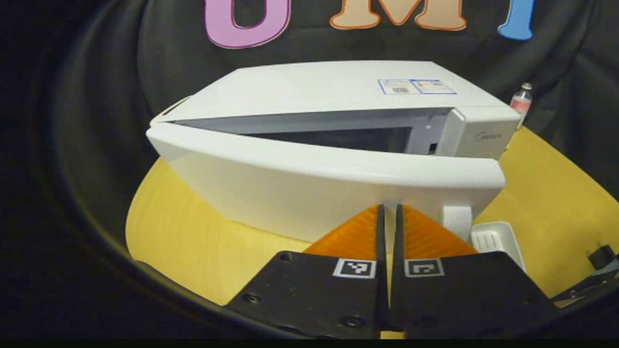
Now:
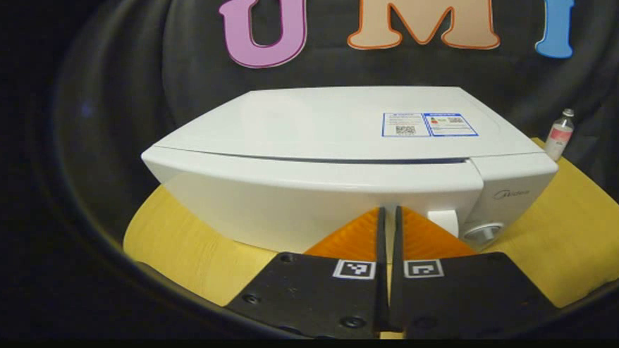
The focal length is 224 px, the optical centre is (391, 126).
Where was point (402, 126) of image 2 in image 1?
[397, 87]
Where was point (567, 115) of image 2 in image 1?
[526, 88]
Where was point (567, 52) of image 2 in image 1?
[527, 35]
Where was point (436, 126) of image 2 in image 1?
[423, 87]
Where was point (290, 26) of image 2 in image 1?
[273, 9]
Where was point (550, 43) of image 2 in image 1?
[512, 27]
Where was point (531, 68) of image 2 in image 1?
[493, 48]
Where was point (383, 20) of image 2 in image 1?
[364, 4]
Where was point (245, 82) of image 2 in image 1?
[224, 63]
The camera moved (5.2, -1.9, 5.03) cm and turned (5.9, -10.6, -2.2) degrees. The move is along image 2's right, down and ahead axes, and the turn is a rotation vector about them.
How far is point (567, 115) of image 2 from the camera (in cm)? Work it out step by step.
In image 1: (526, 88)
Lens distortion: too large to triangulate
Estimated depth ≈ 46.4 cm
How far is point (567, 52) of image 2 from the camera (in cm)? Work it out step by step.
In image 1: (527, 35)
Lens distortion: too large to triangulate
Estimated depth ≈ 43.4 cm
